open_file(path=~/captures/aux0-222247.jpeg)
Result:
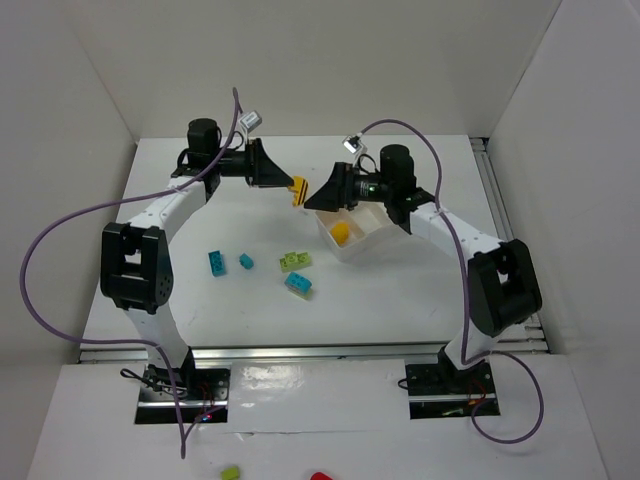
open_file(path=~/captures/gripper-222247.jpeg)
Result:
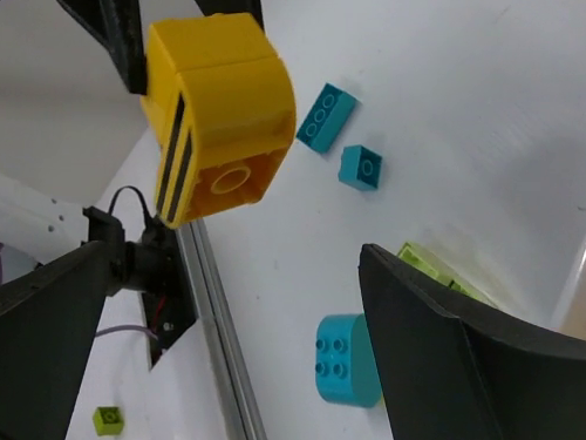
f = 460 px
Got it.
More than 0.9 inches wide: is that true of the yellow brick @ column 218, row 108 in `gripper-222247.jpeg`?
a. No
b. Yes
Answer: b. Yes
